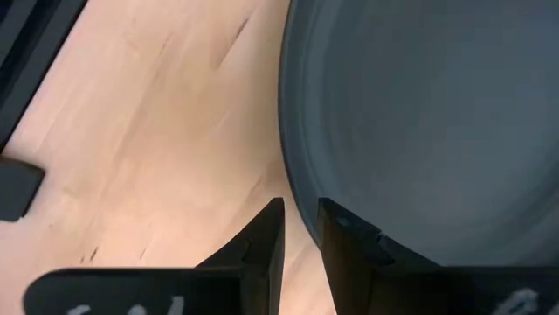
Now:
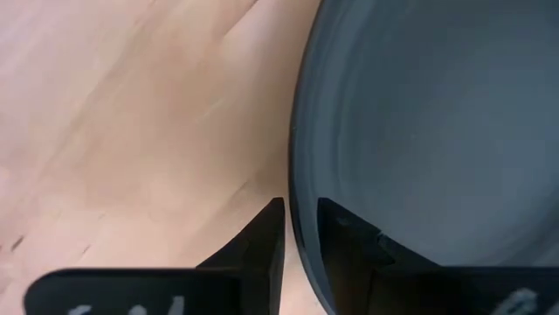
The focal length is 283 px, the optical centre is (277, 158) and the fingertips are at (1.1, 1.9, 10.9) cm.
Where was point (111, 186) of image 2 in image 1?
[154, 199]
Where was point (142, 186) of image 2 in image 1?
[177, 195]
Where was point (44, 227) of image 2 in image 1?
[110, 239]
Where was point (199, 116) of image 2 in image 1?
[212, 131]
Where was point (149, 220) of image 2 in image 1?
[187, 222]
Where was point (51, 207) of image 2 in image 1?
[113, 223]
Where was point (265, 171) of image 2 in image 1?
[273, 166]
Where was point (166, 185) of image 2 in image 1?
[195, 191]
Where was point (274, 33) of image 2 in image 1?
[259, 55]
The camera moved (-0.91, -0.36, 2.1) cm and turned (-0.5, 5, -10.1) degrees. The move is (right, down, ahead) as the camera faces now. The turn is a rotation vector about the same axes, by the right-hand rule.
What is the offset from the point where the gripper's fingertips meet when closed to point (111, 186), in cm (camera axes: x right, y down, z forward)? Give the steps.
In image 1: (154, 199)
Lens distortion: small
With the camera's turn undone = (154, 199) rotated by (0.5, -5, 10.1) degrees = (118, 173)
Disparity in y = 173 - 186 = -13 px
Pixels from centre = 173 - 158 = 15 px
Depth = (focal length * move down - pixels from centre * move ahead) / disparity = (283 * (-0.36) - 15 * 2.1) / (-13) = (-101.88 - 31.5) / (-13) = -133.38 / (-13) = 10.3 cm
Right of the camera = (x - centre x) * depth / focal length = (111 - 277) * 10.3 / 283 = -6.0 cm
Down from the camera = (y - centre y) * depth / focal length = (186 - 158) * 10.3 / 283 = 1.0 cm
Offset = (right, down, depth) - fingertips = (-6.0, 1.0, 10.3) - (1.1, 1.9, 10.9) = (-7.1, -0.9, -0.6) cm
Between the fingers? no
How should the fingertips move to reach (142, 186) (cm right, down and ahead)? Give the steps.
In image 1: (177, 195)
Lens distortion: small
With the camera's turn undone = (177, 195) rotated by (0.5, -5, 10.1) degrees = (143, 173)
Disparity in y = 173 - 186 = -13 px
Pixels from centre = 173 - 158 = 15 px
Depth = (focal length * move down - pixels from centre * move ahead) / disparity = (283 * (-0.36) - 15 * 2.1) / (-13) = (-101.88 - 31.5) / (-13) = -133.38 / (-13) = 10.3 cm
Right of the camera = (x - centre x) * depth / focal length = (142 - 277) * 10.3 / 283 = -4.9 cm
Down from the camera = (y - centre y) * depth / focal length = (186 - 158) * 10.3 / 283 = 1.0 cm
Offset = (right, down, depth) - fingertips = (-4.9, 1.0, 10.3) - (1.1, 1.9, 10.9) = (-6.0, -0.9, -0.6) cm
Between the fingers? no
